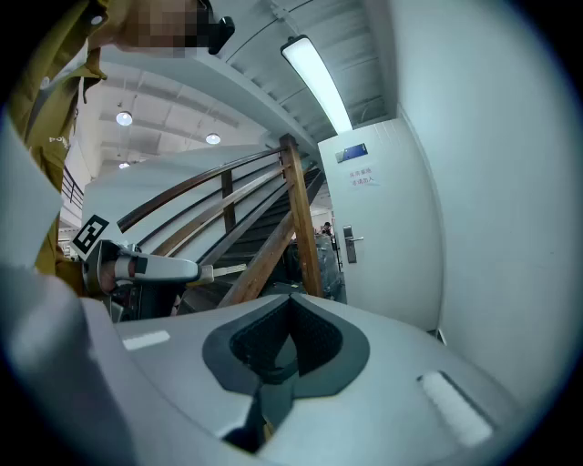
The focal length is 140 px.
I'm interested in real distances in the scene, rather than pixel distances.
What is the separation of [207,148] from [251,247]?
6.499 feet

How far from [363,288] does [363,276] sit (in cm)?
12.3

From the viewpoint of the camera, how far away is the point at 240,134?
92.61 inches

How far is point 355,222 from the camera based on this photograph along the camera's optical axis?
1110 mm

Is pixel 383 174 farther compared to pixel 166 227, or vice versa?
pixel 166 227

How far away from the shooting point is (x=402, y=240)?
0.929 metres

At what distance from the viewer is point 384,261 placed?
39.44 inches

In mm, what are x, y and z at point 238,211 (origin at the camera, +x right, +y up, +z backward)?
(-965, 348, -2331)

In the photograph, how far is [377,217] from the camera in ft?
3.342

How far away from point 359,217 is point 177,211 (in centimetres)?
216.9

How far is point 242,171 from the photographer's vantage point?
250.1cm

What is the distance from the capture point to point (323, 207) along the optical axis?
4.451 metres

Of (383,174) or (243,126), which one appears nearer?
(383,174)

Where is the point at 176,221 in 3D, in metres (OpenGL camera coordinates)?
(-1.555, 0.128, -1.516)

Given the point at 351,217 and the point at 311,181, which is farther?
the point at 311,181

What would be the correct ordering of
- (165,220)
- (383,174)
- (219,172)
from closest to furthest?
(219,172), (383,174), (165,220)

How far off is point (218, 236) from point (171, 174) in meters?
1.159

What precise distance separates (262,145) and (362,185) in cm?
278.6

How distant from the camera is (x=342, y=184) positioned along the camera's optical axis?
113.8 cm

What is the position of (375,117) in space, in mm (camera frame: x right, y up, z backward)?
(1049, 1433, -1282)

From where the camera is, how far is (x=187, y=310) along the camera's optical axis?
2.750 feet

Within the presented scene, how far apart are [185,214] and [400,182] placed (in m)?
2.470

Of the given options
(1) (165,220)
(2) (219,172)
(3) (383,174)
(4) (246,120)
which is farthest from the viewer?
(4) (246,120)
